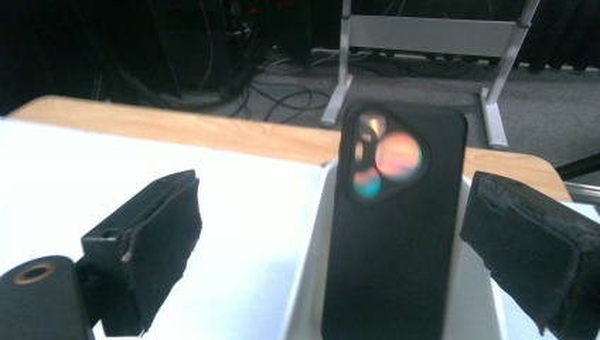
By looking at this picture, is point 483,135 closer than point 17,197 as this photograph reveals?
No

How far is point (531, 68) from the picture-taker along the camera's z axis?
1.774m

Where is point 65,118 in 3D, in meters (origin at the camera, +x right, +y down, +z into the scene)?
(-0.367, -0.079, 0.479)

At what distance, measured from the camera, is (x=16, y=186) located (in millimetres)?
348

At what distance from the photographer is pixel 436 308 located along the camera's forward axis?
0.189 metres

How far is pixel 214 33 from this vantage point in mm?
1412

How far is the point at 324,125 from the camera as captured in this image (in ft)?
4.882

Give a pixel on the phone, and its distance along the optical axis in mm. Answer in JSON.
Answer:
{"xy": [395, 218], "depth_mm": 193}

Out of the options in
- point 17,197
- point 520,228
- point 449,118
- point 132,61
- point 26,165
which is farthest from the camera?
point 132,61

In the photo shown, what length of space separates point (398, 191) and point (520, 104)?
68.66 inches

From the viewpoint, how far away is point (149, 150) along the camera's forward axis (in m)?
0.385

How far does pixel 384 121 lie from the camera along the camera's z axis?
19.4cm

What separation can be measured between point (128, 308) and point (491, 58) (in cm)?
218.9

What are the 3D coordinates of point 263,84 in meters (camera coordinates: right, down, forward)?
(-0.209, -0.496, 1.808)

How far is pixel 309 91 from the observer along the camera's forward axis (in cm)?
172.5

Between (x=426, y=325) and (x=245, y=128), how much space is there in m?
0.340

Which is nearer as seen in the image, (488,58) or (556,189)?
(556,189)

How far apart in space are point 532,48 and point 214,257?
7.056 feet
